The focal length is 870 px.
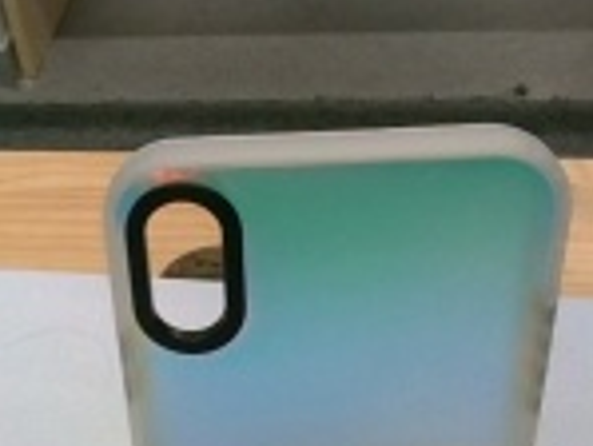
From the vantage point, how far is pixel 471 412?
0.16 m

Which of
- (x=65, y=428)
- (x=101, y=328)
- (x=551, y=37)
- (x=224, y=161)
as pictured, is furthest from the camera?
(x=551, y=37)

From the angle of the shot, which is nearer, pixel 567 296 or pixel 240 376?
pixel 240 376

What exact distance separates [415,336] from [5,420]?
0.17 meters

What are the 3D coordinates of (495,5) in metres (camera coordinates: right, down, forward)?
(0.348, -0.392, 1.646)

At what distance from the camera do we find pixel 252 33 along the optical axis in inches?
62.98

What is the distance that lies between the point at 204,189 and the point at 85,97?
139.0 cm

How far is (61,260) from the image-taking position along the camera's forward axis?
34.9cm

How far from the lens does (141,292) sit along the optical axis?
144 mm

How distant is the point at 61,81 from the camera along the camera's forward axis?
1.50 m

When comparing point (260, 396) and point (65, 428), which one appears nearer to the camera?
point (260, 396)

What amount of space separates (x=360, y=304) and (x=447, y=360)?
0.02 meters

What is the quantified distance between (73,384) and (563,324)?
0.16 metres

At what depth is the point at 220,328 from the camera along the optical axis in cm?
14.9

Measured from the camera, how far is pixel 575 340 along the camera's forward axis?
11.80 inches

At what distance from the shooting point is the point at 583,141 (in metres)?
1.37

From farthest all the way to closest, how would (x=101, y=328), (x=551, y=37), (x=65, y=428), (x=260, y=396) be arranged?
(x=551, y=37) > (x=101, y=328) > (x=65, y=428) > (x=260, y=396)

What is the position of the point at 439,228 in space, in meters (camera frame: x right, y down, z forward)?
(0.022, 0.001, 0.142)

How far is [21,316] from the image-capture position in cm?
30.4

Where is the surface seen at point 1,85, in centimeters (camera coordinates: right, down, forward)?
(-53.1, -24.9, 149.4)

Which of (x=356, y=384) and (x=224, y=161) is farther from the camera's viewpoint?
(x=356, y=384)

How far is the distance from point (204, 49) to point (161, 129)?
24.2 centimetres
